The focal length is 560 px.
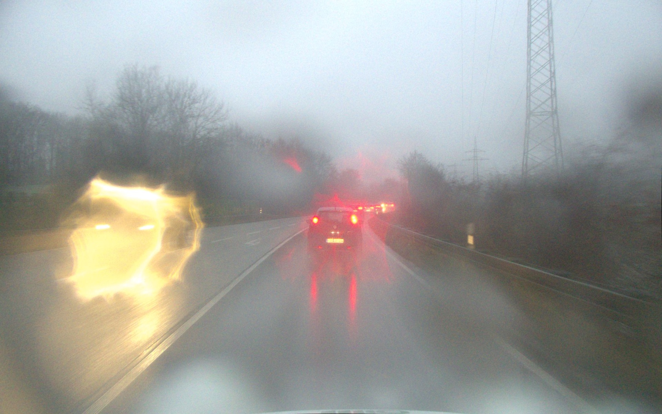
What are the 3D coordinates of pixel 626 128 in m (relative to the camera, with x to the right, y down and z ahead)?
(6.16, -1.52, 11.84)

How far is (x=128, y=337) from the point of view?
6.36 meters

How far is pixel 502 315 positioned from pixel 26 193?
17.0 meters

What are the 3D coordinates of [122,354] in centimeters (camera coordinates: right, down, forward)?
(-221, 148, 574)

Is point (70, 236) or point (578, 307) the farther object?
point (70, 236)

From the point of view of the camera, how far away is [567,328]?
22.9ft

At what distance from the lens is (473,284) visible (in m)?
10.9

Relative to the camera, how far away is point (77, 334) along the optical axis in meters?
6.68

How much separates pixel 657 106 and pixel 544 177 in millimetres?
4903

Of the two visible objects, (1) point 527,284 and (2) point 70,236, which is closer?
(1) point 527,284

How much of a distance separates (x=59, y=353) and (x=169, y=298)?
3212mm

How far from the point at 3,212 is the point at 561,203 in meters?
16.6

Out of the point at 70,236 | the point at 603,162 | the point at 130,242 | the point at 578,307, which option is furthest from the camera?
the point at 70,236

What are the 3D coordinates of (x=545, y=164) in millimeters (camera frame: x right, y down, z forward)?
(5896, -1050, 15652)

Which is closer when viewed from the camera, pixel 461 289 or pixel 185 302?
pixel 185 302

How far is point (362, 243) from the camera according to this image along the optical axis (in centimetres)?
1544

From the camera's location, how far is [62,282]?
1075cm

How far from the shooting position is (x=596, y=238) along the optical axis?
11.5 meters

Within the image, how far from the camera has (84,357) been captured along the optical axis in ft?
18.4

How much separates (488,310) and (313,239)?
24.4ft

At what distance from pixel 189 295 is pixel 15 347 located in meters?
3.71

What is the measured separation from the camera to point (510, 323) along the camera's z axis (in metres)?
7.60

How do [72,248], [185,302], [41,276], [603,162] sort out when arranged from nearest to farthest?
[185,302] → [41,276] → [603,162] → [72,248]
